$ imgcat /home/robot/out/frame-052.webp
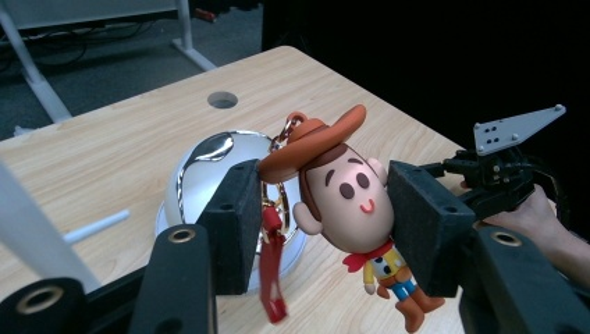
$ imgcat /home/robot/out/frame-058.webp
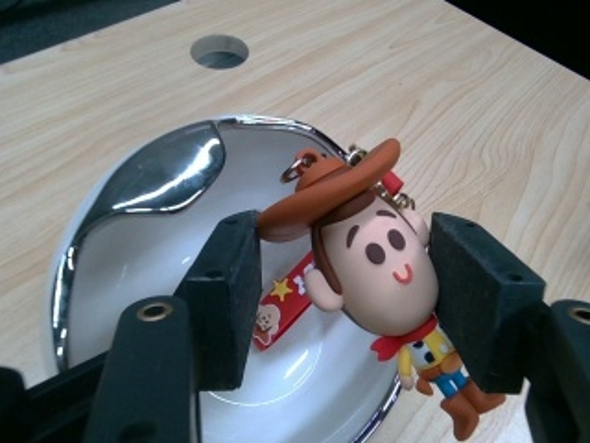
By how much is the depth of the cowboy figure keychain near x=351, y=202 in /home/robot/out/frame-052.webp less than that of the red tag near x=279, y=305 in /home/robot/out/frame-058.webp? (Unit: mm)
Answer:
82 mm
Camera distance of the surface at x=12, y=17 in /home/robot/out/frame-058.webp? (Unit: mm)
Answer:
1387 mm
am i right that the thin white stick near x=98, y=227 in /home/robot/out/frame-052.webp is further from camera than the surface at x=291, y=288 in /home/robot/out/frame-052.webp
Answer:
No
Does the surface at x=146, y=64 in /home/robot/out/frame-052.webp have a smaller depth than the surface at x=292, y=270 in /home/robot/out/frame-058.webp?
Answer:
No
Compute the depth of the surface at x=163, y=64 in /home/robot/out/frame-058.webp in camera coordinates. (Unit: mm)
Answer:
331 mm
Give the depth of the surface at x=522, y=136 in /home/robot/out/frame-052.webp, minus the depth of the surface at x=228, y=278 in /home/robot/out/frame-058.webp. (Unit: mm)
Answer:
239 mm
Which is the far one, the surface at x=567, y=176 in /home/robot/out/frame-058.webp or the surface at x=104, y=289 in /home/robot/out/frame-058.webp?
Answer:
The surface at x=567, y=176 in /home/robot/out/frame-058.webp
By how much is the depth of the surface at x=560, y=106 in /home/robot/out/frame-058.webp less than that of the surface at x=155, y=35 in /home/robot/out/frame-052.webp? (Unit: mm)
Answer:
1518 mm
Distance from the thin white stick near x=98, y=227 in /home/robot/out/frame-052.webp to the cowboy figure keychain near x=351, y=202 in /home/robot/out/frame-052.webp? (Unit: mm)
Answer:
179 mm
